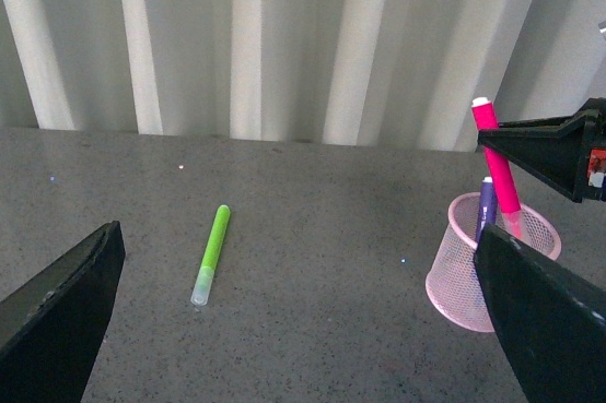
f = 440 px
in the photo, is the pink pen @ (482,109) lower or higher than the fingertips higher
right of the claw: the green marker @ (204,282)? no
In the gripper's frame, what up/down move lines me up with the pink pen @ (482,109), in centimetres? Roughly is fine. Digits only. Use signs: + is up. -6
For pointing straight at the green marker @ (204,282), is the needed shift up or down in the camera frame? down
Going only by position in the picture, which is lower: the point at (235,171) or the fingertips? the fingertips
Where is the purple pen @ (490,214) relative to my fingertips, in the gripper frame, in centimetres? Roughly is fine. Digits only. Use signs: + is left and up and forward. (-21, -18, 24)
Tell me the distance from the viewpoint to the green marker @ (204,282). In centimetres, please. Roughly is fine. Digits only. 42
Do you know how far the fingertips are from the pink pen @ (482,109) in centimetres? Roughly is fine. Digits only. 26
